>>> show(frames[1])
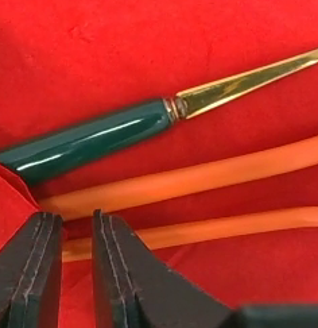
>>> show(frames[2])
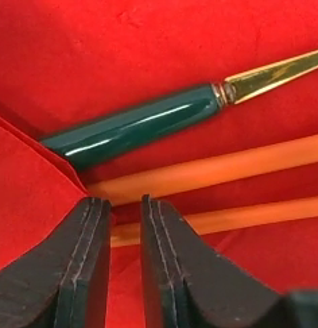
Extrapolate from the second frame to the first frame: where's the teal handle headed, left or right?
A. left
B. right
A.
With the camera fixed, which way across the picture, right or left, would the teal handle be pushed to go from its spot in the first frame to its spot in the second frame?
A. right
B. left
A.
